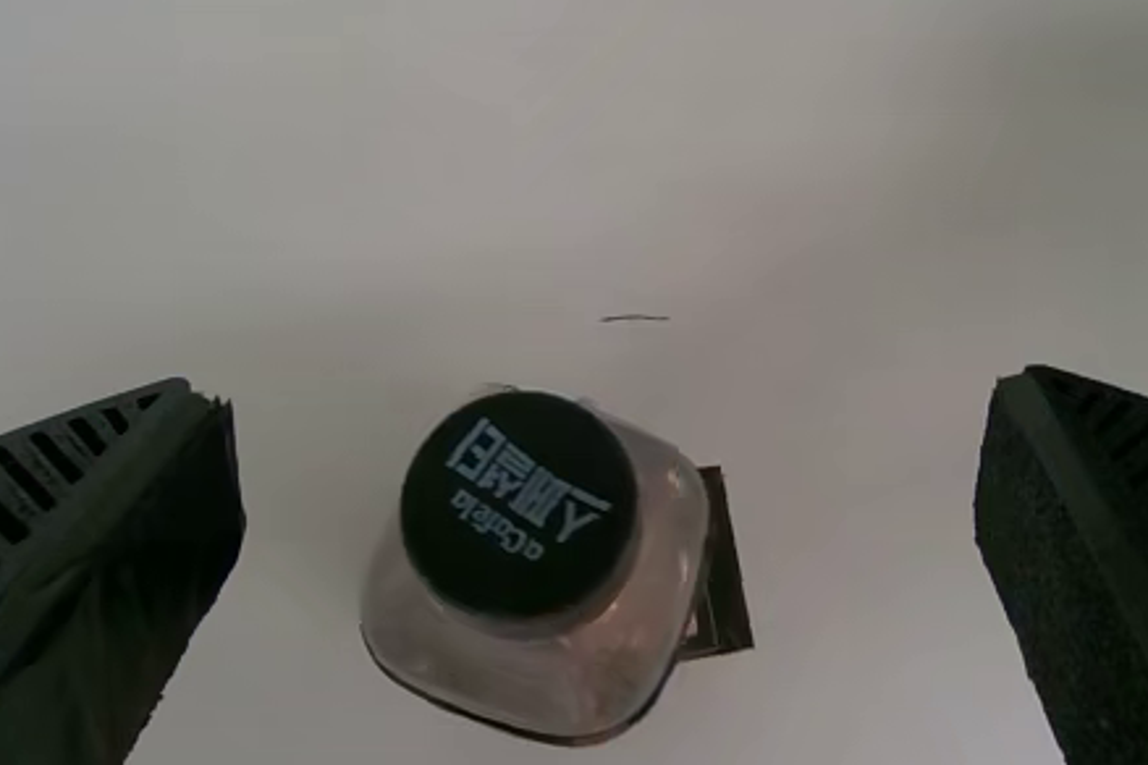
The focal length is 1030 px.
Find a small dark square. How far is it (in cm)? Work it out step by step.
Pixel: (722, 582)
Edge pixels: (716, 467), (716, 656)
Apparent size = 656 − 467 = 189 px
Real size ≈ 5.9 cm
Depth = focal length × real size / apparent size = 1030 × 5.9 / 189 = 32.2 cm
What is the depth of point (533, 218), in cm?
37.0
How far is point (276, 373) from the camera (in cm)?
34.2
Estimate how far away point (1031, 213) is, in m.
0.382
